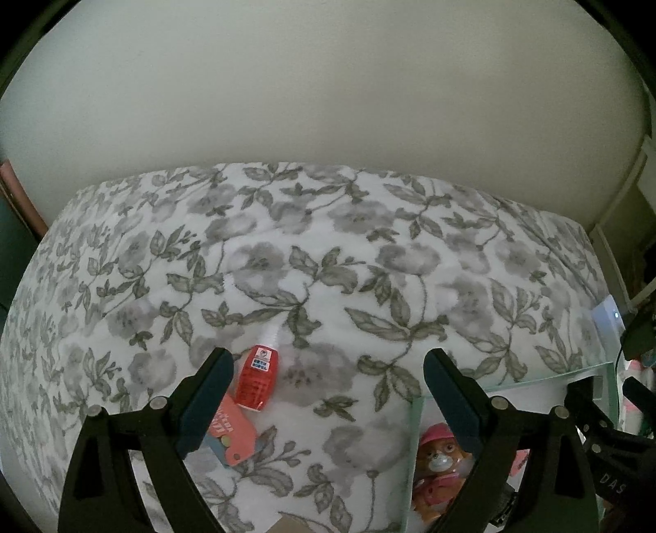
How far away does the small red bottle located at 256,379 sit from the point where this was shot? Reply in plain English.
Answer: It's roughly 17.8 centimeters from the lens.
distance camera the pink card located at 230,436
Reply in plain English.
Answer: The depth is 15.1 centimeters.
What's the depth to the floral bedspread located at 328,254? Reply in plain English.
Answer: Around 25.8 centimeters.
Along the viewing direction, how far away is the surface at 234,351? Reply in plain English.
Answer: The surface at 234,351 sits about 20.6 centimeters away.
